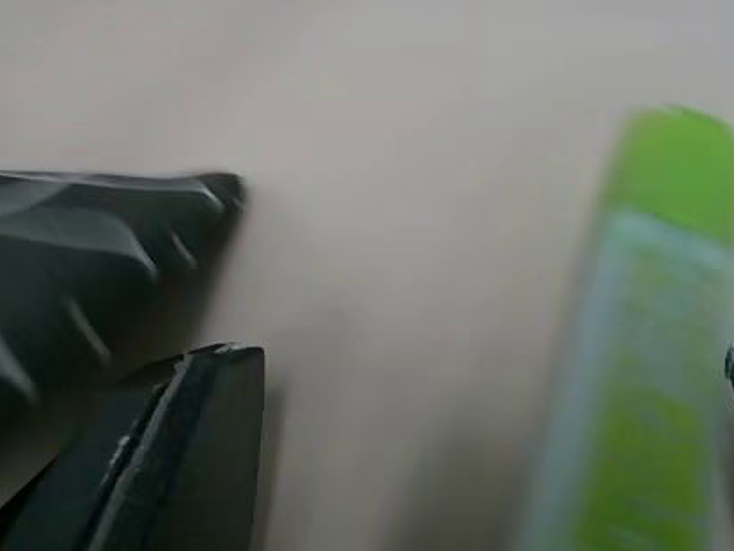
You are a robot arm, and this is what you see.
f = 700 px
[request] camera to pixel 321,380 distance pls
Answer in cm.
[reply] 11.8
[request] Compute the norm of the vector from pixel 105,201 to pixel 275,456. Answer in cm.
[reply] 5.4
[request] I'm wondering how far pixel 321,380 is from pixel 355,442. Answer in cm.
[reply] 1.3
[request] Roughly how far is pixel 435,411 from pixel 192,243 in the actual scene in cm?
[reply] 5.5
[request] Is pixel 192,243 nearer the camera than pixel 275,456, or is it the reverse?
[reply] pixel 275,456
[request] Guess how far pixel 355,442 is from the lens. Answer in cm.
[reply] 11.0
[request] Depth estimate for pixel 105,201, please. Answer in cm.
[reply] 12.5
